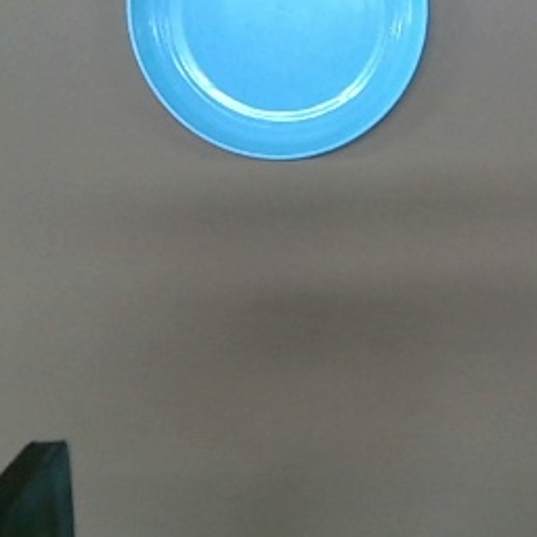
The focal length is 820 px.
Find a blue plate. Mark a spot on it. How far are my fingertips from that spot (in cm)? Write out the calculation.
Where the fingertips would meet: pixel (314, 459), depth ≈ 16.4 cm
Blue plate: pixel (277, 5), depth ≈ 55.1 cm
Forward = object depth − fingertip depth = 55.1 − 16.4 = 38.7 cm
Right of the fingertips ≈ -4.9 cm
Down from the fingertips ≈ -16.2 cm
Distance = √(forward² + right² + down²) = √(38.7² + (-4.9)² + (-16.2)²) = 42.2 cm
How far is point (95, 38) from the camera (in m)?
0.560
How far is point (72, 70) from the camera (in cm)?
56.4
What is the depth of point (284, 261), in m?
0.585
